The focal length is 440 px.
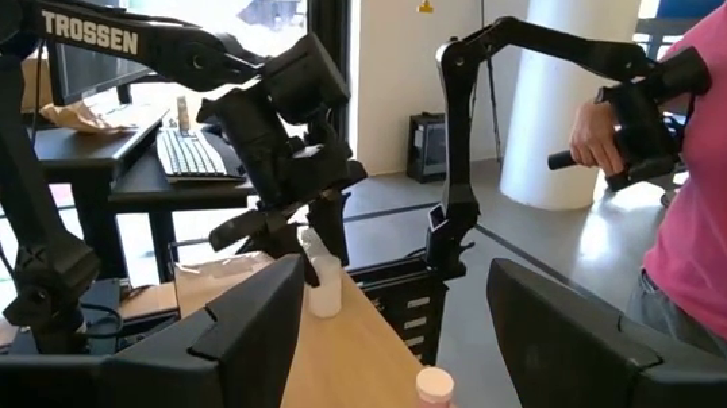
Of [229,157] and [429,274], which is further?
[229,157]

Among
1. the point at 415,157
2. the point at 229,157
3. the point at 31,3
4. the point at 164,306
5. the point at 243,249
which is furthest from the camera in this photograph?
the point at 415,157

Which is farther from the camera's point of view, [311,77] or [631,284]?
[631,284]

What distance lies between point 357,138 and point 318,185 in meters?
3.322

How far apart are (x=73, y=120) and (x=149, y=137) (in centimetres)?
20.8

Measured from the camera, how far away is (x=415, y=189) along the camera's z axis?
367.2cm

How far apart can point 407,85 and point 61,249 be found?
3398 millimetres

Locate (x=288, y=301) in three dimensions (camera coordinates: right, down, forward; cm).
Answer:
(-1.5, 2.0, 9.0)

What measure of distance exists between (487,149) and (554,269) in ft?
6.290

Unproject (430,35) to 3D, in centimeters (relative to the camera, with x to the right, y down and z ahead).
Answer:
(54.4, -137.3, 356.0)

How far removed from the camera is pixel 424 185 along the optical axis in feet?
12.411

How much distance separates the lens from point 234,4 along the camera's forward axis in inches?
115.90

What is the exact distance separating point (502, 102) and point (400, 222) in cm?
173.8

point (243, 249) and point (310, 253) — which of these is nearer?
point (310, 253)

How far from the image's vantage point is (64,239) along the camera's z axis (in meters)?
0.526

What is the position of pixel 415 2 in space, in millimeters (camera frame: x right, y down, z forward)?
(405, -1577, 3398)

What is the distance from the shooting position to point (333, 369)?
401 millimetres

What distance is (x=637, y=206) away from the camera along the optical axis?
3.426 m

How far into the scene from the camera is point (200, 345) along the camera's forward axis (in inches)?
2.45

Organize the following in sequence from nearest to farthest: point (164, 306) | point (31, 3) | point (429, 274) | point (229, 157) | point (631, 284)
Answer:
point (31, 3) → point (164, 306) → point (429, 274) → point (229, 157) → point (631, 284)

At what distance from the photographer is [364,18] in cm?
330.4

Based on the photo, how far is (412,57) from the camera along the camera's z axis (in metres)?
3.573

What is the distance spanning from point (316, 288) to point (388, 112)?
3.363m
